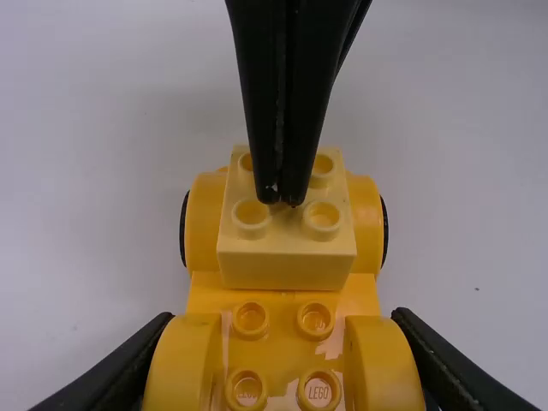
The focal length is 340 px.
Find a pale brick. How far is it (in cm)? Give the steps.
Location: (287, 265)
Edge pixels: (221, 217), (351, 220)
Apparent size = √((351 - 221)² + (220 - 217)²) = 130 px
Physical size ≈ 3.2 cm
Distance = focal length × physical size / apparent size = 340 × 3.2 / 130 = 8.4 cm
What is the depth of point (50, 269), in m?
0.114
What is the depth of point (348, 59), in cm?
20.1
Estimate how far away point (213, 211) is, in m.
0.092
